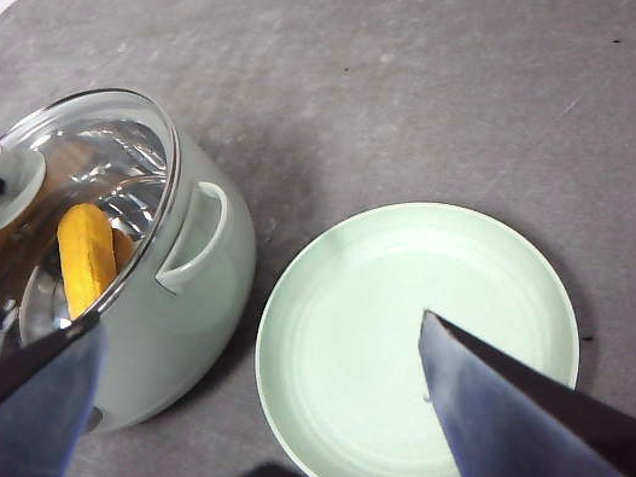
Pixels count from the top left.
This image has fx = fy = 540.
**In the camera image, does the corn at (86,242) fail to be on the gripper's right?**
yes

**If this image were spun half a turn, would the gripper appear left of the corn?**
yes

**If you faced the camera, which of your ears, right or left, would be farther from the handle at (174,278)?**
left

